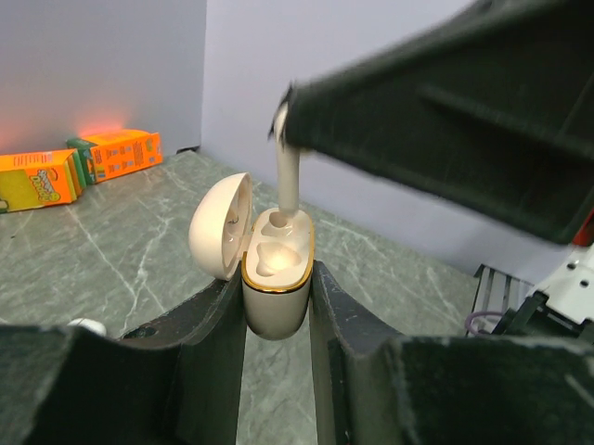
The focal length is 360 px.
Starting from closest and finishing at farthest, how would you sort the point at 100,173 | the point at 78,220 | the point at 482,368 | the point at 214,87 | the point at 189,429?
the point at 482,368 → the point at 189,429 → the point at 78,220 → the point at 100,173 → the point at 214,87

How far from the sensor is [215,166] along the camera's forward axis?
848 mm

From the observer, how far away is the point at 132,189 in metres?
0.70

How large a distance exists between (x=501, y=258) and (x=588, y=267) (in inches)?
12.91

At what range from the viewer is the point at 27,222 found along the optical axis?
0.57m

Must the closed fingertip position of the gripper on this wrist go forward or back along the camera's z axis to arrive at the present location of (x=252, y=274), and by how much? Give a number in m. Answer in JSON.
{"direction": "back", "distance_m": 0.036}

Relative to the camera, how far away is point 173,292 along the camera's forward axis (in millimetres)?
500

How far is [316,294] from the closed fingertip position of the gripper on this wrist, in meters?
0.04

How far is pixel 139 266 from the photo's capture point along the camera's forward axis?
532 mm

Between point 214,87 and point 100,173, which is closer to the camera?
point 100,173

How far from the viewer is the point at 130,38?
681mm

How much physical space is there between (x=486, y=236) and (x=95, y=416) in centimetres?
72.6

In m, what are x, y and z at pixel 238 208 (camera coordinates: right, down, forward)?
(-0.021, -0.006, 0.129)

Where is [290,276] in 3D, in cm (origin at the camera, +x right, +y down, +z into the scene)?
(-0.2, 1.6, 11.4)

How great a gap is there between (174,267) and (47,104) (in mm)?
380

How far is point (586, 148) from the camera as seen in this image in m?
0.09

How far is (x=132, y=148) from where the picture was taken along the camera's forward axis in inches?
28.78

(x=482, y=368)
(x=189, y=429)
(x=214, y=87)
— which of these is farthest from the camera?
(x=214, y=87)

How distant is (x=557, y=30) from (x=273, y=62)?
722mm

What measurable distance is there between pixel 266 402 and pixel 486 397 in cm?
40.4

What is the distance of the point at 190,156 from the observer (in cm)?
86.8

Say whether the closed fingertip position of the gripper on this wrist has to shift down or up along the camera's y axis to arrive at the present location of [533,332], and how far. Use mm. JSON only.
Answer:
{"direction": "down", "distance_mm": 89}

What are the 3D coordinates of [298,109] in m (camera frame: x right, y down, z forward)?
(0.001, -0.029, 0.091)

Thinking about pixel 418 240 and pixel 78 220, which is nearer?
pixel 78 220

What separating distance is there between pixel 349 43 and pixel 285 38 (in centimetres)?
13.7

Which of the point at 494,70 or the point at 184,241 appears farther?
the point at 184,241

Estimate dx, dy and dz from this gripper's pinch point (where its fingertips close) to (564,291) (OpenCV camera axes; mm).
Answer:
(271, 48, 204)
